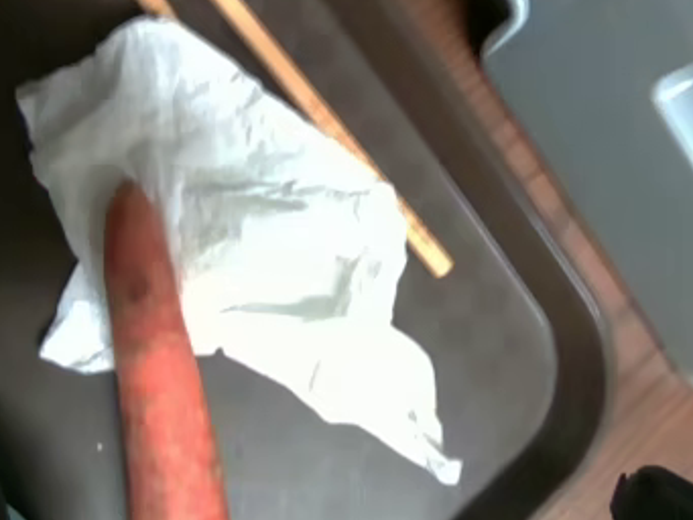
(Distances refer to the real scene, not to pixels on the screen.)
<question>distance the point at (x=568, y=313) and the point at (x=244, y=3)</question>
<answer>153 mm</answer>
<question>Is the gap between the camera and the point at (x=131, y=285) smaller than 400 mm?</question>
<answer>yes</answer>
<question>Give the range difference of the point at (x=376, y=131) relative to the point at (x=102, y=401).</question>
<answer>31 mm</answer>
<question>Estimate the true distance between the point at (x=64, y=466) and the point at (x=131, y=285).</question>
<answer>60 mm</answer>
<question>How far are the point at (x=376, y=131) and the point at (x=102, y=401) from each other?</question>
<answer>123 mm</answer>
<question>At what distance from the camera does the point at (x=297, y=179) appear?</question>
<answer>196 mm</answer>
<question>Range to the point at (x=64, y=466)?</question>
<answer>189 mm</answer>
